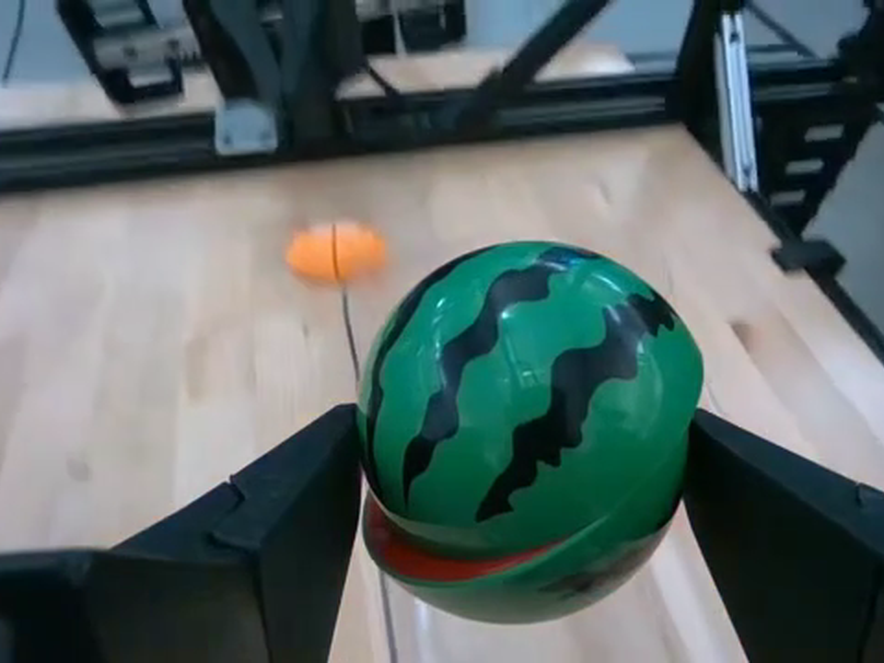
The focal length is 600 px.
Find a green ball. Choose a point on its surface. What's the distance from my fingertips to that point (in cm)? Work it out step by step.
Where the fingertips would meet: pixel (533, 441), depth ≈ 11.0 cm
Green ball: pixel (533, 376), depth ≈ 8.4 cm
Ahead = object depth − fingertip depth = 8.4 − 11.0 = -2.6 cm
Right of the fingertips ≈ -0.2 cm
Down from the fingertips ≈ -1.4 cm
Straight-line distance = √(ahead² + right² + down²) = √((-2.6)² + (-0.2)² + (-1.4)²) = 3.0 cm
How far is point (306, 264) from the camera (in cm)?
43.1
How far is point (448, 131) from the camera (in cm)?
53.9
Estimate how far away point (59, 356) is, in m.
0.384
